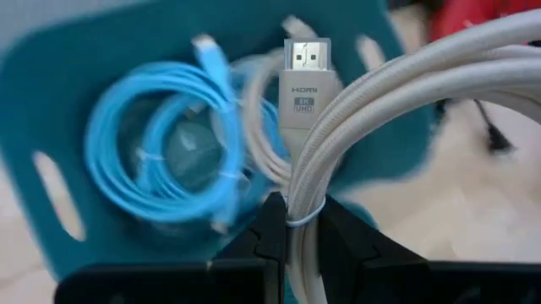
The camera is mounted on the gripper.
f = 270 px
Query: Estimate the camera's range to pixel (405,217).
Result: 33.1 centimeters
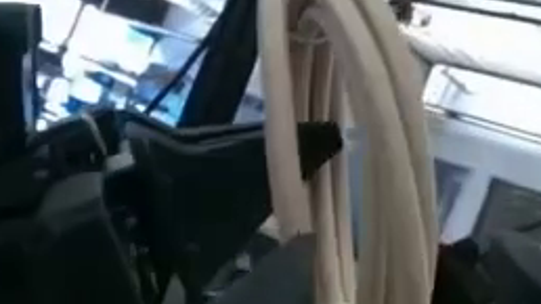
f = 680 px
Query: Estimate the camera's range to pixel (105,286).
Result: 16.8 centimeters
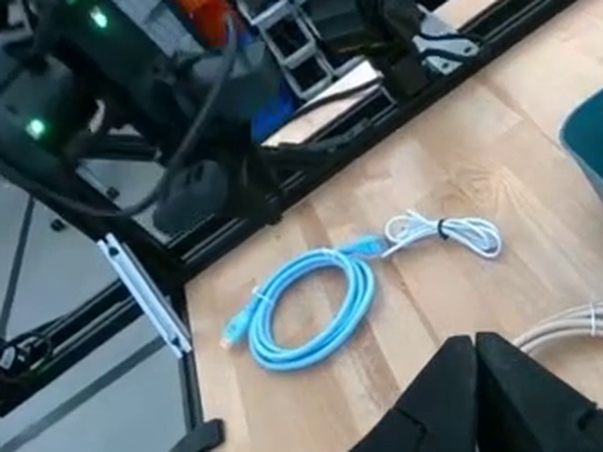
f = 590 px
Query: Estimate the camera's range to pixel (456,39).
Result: 68.8 centimeters
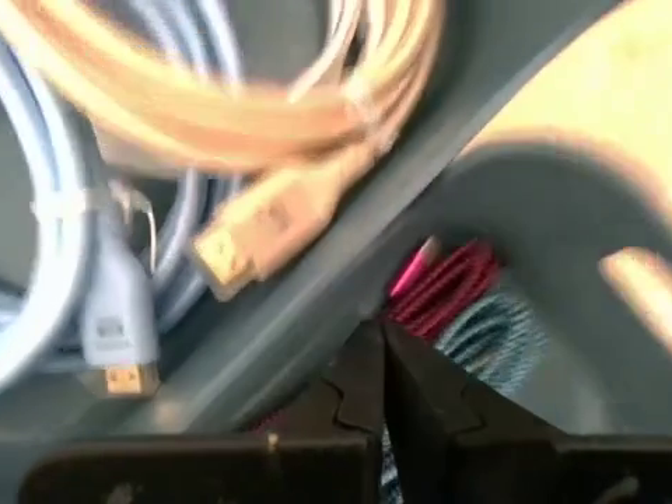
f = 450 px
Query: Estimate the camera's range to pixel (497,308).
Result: 18.2 centimeters
